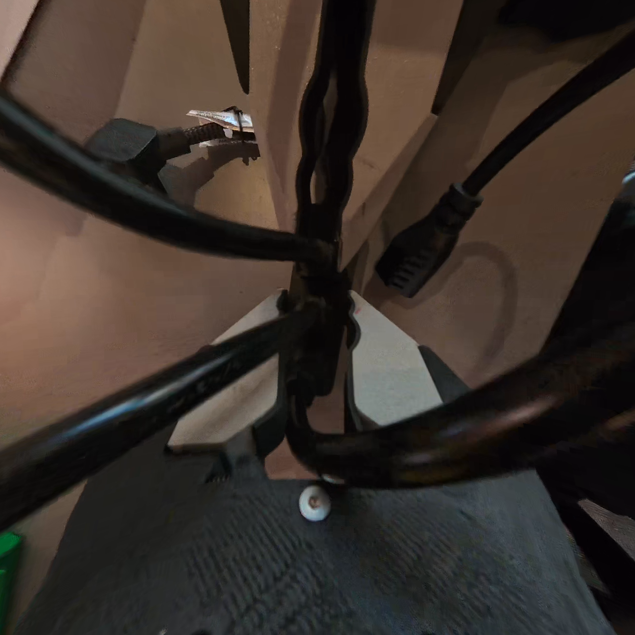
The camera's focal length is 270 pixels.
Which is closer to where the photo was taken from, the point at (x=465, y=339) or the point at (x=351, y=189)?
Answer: the point at (x=351, y=189)
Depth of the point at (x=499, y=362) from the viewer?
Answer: 182 mm
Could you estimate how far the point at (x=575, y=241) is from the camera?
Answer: 172 mm
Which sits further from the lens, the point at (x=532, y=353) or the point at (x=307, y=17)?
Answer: the point at (x=532, y=353)
